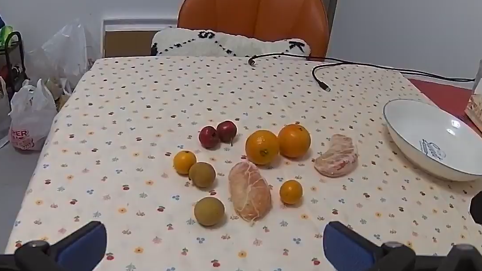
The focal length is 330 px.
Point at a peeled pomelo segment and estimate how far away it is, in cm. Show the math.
Location: (250, 193)
Opposite edges: (231, 201), (264, 180)
Span in pixels = √((264 - 231)² + (201 - 180)²) = 39 px
True span ≈ 3.9 cm
Depth = focal length · true span / span in pixels = 330 · 3.9 / 39 = 33.0 cm
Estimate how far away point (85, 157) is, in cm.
36.1
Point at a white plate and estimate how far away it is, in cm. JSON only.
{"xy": [439, 143], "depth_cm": 45.3}
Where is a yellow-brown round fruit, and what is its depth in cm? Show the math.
Location: (209, 210)
Opposite edges: (198, 222), (219, 200)
Span in pixels = √((219 - 198)² + (222 - 200)²) = 30 px
True span ≈ 2.7 cm
Depth = focal length · true span / span in pixels = 330 · 2.7 / 30 = 29.7 cm
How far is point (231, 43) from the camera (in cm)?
94.3
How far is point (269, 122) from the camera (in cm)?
46.3
